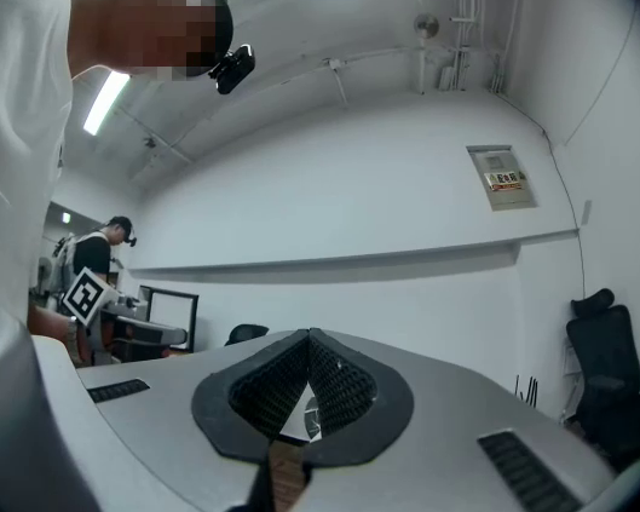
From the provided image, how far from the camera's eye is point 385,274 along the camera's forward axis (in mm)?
1194

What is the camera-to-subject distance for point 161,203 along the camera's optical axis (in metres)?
2.216

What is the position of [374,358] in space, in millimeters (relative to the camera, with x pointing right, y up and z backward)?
(25, -47, -76)

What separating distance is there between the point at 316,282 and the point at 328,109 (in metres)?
1.734

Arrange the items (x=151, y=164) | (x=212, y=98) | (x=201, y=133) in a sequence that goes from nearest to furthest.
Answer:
(x=212, y=98) < (x=201, y=133) < (x=151, y=164)

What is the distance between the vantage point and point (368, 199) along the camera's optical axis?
1208 mm

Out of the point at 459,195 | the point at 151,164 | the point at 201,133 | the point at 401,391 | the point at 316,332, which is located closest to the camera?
the point at 401,391

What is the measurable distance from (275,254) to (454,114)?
196.4 centimetres

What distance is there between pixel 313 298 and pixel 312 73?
6.557 ft

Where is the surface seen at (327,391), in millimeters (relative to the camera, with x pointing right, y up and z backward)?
(5, -73, -87)

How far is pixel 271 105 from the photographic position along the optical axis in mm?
1545

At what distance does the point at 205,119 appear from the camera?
1.492 metres

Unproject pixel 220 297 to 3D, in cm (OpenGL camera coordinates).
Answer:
(-93.1, -40.2, -157.1)

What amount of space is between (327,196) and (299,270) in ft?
1.965

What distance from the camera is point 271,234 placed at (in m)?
1.378

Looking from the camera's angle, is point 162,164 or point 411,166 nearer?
point 411,166

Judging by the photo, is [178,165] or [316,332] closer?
[316,332]

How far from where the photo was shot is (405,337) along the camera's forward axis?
1.060 meters

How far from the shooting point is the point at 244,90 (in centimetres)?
135.9

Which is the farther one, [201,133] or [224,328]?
[201,133]

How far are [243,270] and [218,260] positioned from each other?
0.249m

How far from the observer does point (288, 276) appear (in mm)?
1406

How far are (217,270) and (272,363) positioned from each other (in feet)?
6.157
